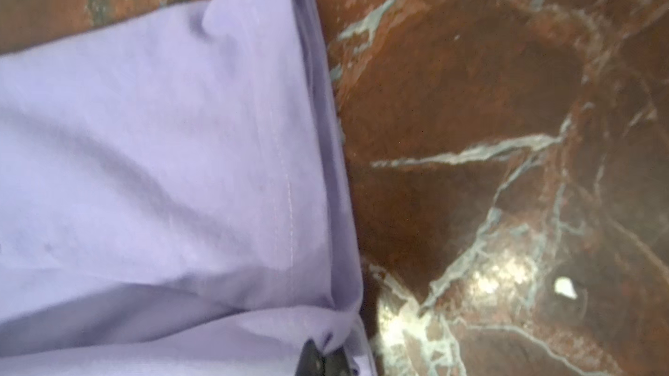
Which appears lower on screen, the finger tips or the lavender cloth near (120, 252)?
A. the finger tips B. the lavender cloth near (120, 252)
A
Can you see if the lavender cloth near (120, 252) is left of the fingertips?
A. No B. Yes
B
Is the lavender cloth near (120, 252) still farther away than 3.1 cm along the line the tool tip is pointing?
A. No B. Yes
B
